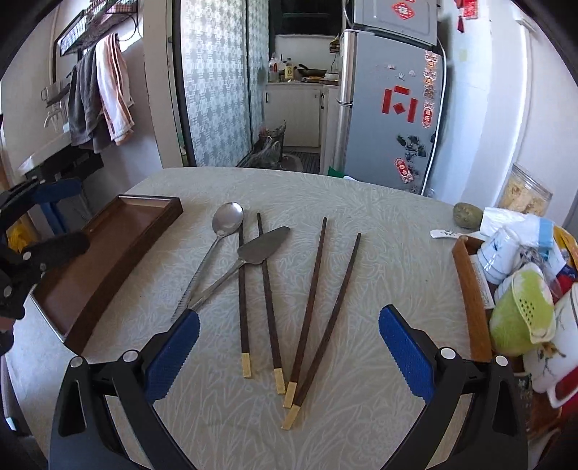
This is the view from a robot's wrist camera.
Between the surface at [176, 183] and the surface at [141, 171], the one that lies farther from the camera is the surface at [141, 171].
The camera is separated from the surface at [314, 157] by 207.1 cm.
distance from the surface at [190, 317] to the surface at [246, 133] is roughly 182.6 cm
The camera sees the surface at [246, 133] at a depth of 163.8 cm.
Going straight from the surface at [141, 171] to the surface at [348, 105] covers 87.4 cm.
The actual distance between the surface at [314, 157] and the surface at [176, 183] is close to 186.0 cm.
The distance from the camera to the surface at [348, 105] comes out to 69.2 cm.
